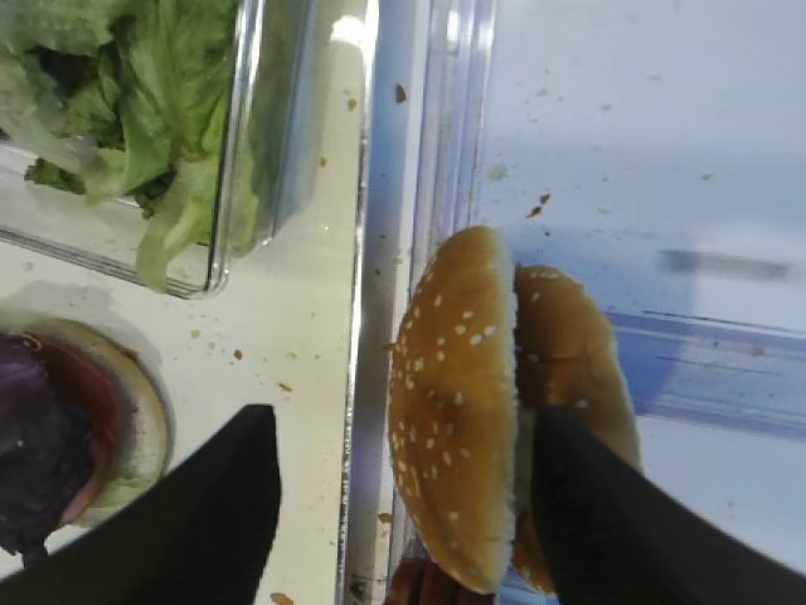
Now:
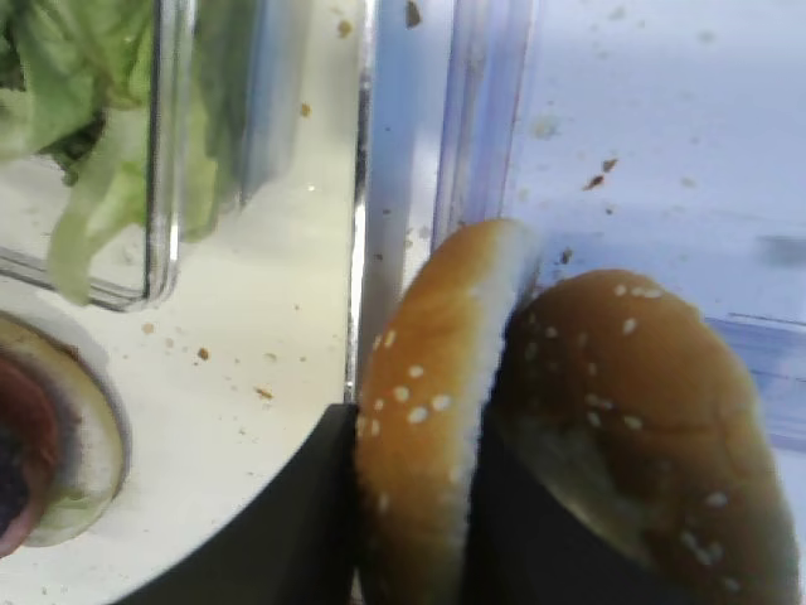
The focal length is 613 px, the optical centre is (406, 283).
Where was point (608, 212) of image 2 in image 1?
[547, 234]
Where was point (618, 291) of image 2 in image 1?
[532, 276]
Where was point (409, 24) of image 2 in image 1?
[398, 101]
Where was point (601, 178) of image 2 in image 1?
[539, 208]
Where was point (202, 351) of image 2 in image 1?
[237, 352]
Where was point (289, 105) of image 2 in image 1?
[311, 158]
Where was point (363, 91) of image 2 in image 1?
[362, 145]
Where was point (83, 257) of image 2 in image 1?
[162, 263]
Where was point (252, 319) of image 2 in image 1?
[278, 324]
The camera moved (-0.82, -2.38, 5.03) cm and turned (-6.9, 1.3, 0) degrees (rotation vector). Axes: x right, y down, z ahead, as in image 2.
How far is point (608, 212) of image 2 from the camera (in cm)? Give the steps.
In image 1: (547, 234)
Lens distortion: small
Corrected for the turn = (547, 234) rotated by (6.9, -1.3, 0) degrees = (535, 159)
Parallax in x = 535 - 608 = -73 px
Pixels from centre = 535 - 406 = 129 px
Depth = (focal length · move right - pixels from centre · move ahead) / parallax = (613 · (-0.82) - 129 · 5.03) / (-73) = (-502.66 - 648.87) / (-73) = -1151.53 / (-73) = 15.8 cm
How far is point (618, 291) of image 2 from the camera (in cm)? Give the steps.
In image 1: (532, 276)
Lens distortion: small
Corrected for the turn = (532, 276) rotated by (6.9, -1.3, 0) degrees = (519, 202)
Parallax in x = 519 - 618 = -99 px
Pixels from centre = 519 - 406 = 113 px
Depth = (focal length · move right - pixels from centre · move ahead) / parallax = (613 · (-0.82) - 113 · 5.03) / (-99) = (-502.66 - 568.39) / (-99) = -1071.05 / (-99) = 10.8 cm
